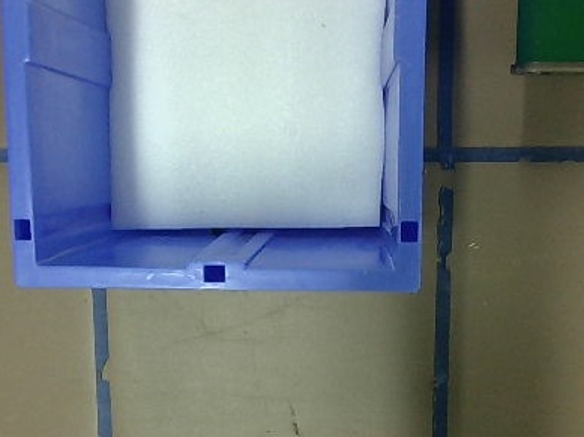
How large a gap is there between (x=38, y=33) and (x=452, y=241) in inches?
10.95

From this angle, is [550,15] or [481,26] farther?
[481,26]

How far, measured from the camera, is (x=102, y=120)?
0.432 m

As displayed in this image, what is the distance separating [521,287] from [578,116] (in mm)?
118

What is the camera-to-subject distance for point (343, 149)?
1.415ft

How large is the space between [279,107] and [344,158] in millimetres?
51

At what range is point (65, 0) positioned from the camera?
0.383 meters

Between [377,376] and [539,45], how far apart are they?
0.781 ft

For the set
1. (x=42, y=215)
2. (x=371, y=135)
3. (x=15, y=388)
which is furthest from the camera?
(x=15, y=388)

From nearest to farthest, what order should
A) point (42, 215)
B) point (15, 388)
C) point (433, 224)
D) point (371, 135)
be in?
point (42, 215)
point (371, 135)
point (433, 224)
point (15, 388)

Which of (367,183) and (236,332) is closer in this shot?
(367,183)

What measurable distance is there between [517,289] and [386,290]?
0.169 meters

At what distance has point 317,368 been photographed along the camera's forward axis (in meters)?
0.479

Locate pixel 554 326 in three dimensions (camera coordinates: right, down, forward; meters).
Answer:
(0.178, 0.073, 0.462)

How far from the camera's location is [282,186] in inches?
17.17

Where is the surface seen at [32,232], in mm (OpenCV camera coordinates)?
(-127, 7, 345)

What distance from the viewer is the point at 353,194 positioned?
433mm

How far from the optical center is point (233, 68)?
43.3 cm

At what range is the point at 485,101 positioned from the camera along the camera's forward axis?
0.452 m

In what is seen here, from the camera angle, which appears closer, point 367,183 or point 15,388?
point 367,183

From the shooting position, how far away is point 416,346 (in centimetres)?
47.2

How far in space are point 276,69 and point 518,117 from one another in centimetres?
16.0

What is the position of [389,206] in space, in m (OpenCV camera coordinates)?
(0.053, -0.006, 0.375)
